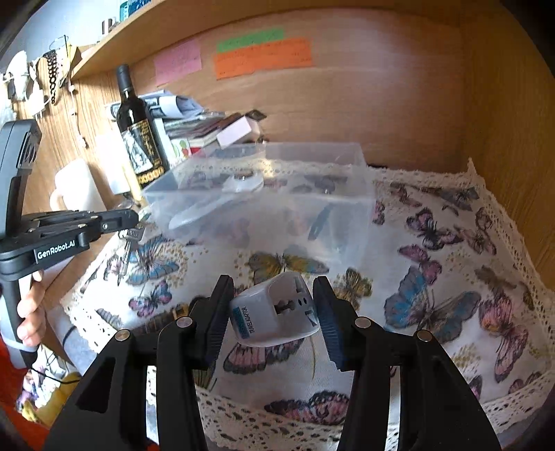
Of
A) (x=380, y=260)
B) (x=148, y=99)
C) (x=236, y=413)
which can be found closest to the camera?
(x=236, y=413)

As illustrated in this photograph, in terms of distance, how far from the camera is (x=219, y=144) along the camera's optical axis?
1.300 ft

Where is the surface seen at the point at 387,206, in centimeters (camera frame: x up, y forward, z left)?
(3.3, 26.4, -15.9)

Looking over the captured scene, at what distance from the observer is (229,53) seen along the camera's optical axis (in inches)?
12.78

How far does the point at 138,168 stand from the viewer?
33.0cm

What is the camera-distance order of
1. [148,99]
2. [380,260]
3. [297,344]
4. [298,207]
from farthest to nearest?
[148,99], [380,260], [298,207], [297,344]

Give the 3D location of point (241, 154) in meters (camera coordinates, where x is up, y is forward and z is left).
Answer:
(0.127, 0.340, 0.053)

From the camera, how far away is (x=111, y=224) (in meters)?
0.145

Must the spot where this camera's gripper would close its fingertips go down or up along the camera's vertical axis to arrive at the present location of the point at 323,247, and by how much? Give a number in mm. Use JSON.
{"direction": "up", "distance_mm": 21}

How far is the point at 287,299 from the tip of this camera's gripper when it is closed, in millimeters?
39

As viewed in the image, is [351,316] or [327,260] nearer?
[351,316]

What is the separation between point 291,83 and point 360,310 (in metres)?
0.398

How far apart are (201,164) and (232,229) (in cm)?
22.1

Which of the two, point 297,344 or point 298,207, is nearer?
point 297,344

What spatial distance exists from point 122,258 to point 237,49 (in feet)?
1.422

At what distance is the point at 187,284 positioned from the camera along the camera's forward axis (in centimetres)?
20.2

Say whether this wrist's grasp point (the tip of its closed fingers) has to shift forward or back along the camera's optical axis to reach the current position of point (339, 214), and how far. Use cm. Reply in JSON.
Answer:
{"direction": "forward", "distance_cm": 3.8}

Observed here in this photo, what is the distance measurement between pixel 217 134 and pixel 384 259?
1.177 ft

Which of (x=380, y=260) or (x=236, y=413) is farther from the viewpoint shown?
(x=380, y=260)

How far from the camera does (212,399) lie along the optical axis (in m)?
0.110

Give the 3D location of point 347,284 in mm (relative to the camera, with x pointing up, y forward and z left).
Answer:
(-49, 180, -67)

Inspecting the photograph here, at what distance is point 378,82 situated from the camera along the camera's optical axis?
28.8 cm

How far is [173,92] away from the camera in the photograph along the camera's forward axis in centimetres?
40.6

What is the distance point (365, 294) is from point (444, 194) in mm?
253

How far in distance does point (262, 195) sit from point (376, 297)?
13.2cm

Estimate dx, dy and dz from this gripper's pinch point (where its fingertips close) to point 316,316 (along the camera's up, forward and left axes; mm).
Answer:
(-5, -33, -20)

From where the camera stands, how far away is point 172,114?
1.111 ft
